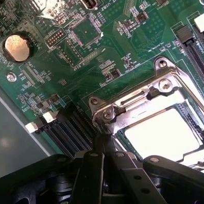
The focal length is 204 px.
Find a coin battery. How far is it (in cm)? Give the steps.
Position in the image: (17, 48)
Edge pixels: (8, 36), (27, 58)
Apparent span = √((27 - 8)² + (58 - 36)²) = 29 px
Physical span ≈ 2.0 cm
Distance = focal length · physical span / apparent span = 204 · 2.0 / 29 = 14.1 cm
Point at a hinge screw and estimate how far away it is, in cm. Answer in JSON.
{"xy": [106, 114], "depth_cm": 15.1}
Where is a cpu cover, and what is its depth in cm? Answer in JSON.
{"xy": [142, 103], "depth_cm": 14.0}
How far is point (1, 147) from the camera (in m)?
0.158
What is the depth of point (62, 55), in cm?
14.7
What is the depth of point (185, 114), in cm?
13.7
